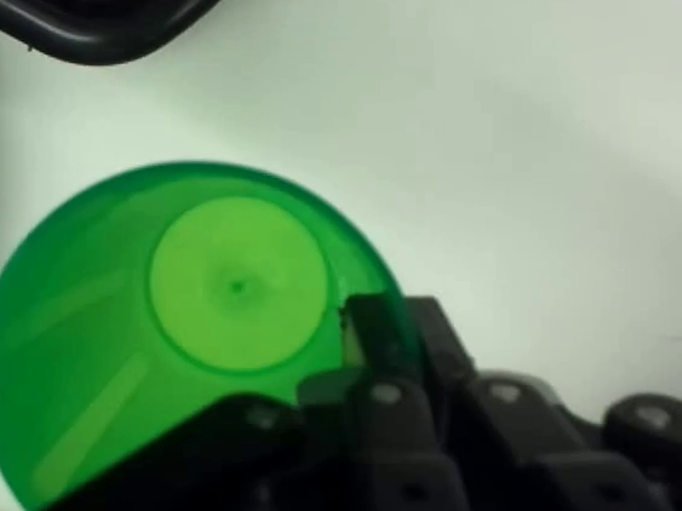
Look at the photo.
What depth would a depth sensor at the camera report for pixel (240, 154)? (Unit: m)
around 0.299 m
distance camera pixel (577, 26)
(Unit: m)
around 0.306 m
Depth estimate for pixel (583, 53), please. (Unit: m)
around 0.310 m
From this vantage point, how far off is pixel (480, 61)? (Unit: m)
around 0.304 m
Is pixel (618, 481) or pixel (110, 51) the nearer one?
pixel (618, 481)
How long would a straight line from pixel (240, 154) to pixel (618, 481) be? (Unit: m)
around 0.213 m
